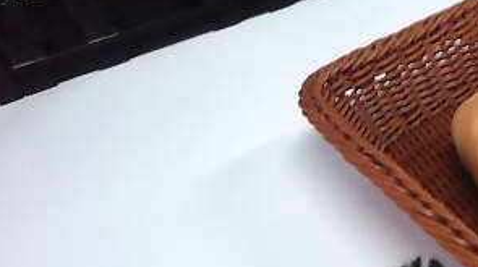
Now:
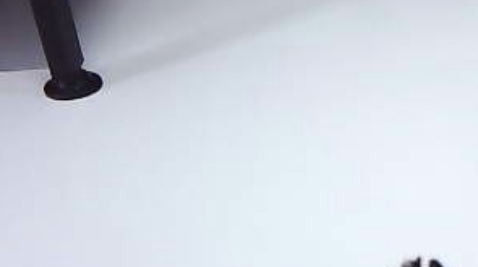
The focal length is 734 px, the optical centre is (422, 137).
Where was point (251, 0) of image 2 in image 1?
out of view
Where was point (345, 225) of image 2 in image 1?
out of view
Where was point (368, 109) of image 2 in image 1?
out of view
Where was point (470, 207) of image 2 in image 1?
out of view
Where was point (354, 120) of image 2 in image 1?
out of view
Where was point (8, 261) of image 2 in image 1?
out of view
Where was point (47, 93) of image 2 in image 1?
out of view
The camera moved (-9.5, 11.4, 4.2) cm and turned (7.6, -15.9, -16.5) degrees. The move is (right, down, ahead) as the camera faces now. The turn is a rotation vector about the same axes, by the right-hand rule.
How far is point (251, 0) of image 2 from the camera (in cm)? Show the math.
In image 1: out of view, so can't triangulate
Estimated depth ≈ 50.2 cm
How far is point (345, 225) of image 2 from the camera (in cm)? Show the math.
In image 1: out of view, so can't triangulate
Estimated depth ≈ 30.8 cm
